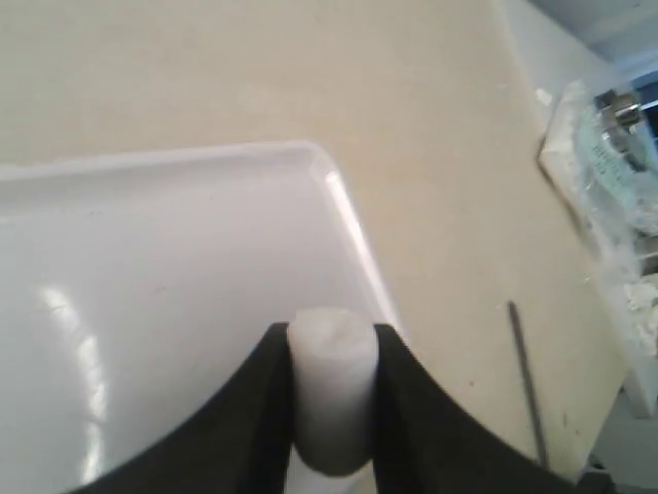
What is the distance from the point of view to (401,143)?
452 mm

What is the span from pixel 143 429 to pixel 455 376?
0.261 m

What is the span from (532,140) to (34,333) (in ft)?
2.363

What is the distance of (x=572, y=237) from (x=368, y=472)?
1.929 ft

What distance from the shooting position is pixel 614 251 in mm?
752

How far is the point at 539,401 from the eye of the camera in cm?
49.3

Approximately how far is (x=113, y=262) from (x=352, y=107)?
24.7 centimetres

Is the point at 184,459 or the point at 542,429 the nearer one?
the point at 184,459

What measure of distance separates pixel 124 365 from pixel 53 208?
6.9cm

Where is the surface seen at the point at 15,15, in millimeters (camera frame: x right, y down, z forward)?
(-136, -90, 222)

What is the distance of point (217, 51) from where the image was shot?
31.1 cm

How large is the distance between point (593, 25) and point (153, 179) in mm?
1581

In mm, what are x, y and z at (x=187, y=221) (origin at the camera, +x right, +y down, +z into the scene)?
(-69, -1, 250)

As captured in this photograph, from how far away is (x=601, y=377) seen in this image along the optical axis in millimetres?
655

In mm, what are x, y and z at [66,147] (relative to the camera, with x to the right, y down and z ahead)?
(-113, -33, 220)

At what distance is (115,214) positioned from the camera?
224 millimetres

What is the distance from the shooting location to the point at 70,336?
19.4 centimetres

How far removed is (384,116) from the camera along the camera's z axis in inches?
17.47

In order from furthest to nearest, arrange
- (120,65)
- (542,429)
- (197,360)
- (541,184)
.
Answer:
(541,184)
(542,429)
(120,65)
(197,360)

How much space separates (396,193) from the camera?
41.6 cm

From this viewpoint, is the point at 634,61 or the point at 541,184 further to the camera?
the point at 634,61

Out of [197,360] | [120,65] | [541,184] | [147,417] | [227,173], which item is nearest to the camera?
[147,417]

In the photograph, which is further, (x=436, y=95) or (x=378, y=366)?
(x=436, y=95)
